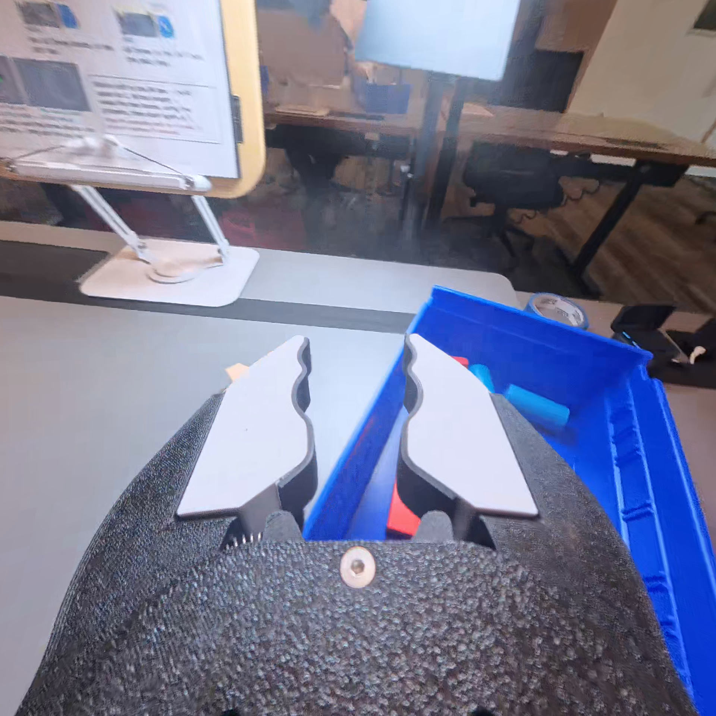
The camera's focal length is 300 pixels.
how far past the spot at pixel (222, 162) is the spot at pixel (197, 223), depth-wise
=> 150.3cm
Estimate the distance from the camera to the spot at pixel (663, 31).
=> 295.1cm
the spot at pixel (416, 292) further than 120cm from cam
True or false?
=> False
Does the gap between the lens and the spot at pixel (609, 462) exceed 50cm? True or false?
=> False
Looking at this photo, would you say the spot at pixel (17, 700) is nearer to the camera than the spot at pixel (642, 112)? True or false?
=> True
